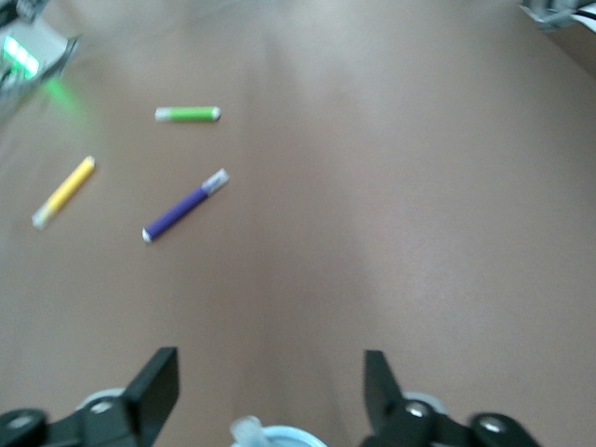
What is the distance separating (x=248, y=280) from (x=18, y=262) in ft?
1.277

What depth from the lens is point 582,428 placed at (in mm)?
246

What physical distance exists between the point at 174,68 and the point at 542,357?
2.460 ft

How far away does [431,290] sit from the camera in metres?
0.331

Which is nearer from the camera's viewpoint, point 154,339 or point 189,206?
point 154,339

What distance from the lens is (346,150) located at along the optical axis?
46.3 cm

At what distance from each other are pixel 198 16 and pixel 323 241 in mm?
719

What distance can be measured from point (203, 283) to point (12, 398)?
245 millimetres

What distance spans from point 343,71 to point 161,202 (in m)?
0.325

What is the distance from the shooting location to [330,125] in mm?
499

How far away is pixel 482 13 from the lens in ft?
1.747

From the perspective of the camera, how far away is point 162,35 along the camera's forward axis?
86.1cm

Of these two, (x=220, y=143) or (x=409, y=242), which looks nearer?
(x=409, y=242)

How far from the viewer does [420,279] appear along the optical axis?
1.117ft

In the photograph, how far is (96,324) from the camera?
17.04 inches

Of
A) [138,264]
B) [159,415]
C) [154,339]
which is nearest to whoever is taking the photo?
[159,415]

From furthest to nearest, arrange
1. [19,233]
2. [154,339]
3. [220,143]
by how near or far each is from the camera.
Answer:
1. [19,233]
2. [220,143]
3. [154,339]

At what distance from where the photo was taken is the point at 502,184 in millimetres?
368

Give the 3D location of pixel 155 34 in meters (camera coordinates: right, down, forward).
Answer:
(-0.333, -0.441, 0.878)

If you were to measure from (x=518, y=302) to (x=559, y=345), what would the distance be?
1.59 inches

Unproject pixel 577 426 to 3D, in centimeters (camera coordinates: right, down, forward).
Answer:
(18.7, 13.5, 24.8)

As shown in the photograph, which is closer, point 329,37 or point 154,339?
point 154,339

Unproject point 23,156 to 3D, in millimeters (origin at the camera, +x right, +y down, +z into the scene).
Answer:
(-540, -132, 739)
